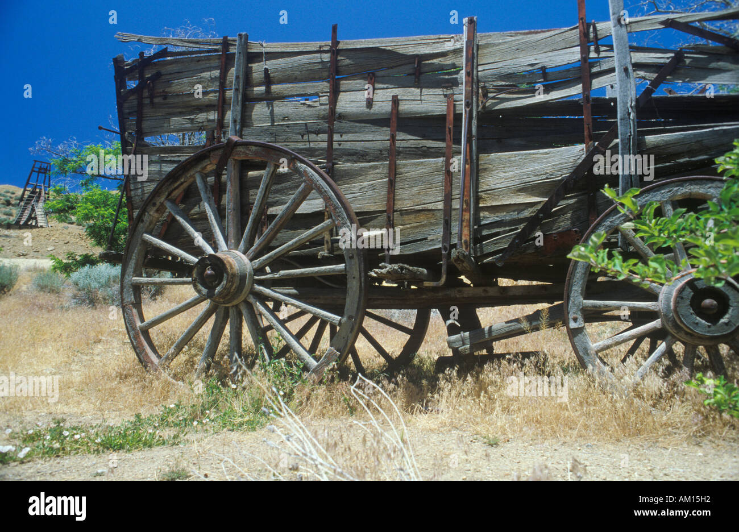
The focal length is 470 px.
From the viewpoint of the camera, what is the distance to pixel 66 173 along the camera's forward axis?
739 inches

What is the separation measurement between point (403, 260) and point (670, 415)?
89.0 inches

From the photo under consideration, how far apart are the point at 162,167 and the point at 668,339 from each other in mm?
4831

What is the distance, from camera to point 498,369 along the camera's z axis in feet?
14.0

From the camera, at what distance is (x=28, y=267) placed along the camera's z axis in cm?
1962

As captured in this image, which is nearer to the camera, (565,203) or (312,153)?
(565,203)

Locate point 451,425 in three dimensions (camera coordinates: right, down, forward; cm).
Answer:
(59, 116, 339)

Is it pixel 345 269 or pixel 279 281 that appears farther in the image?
pixel 279 281

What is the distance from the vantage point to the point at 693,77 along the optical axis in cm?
345

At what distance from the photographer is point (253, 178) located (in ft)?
15.0

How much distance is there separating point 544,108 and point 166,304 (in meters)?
9.26

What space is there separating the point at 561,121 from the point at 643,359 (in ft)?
7.51

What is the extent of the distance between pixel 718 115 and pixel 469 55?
202 centimetres

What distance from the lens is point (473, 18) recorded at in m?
3.99

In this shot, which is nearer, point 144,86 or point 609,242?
point 609,242

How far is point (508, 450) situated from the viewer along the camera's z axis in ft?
9.45

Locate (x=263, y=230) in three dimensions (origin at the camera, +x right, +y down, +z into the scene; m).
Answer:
(-1.04, -0.35, 4.55)

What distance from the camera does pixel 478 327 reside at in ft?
16.2

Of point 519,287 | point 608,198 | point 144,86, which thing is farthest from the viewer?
point 144,86

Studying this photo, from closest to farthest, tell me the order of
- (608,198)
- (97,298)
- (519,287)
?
(608,198) < (519,287) < (97,298)

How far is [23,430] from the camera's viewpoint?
131 inches

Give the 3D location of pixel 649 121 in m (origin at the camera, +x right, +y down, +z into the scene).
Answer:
(2.21, -1.14, 3.67)

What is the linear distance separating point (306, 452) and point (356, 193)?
253 cm
